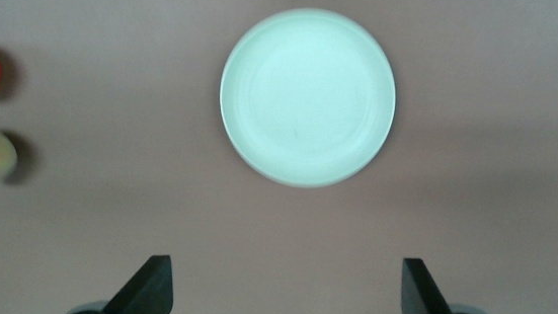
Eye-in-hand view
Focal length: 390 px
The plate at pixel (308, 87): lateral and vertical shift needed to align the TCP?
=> Right: 0.4 centimetres, up: 6.6 centimetres
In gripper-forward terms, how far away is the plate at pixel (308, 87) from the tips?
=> 36.0 centimetres
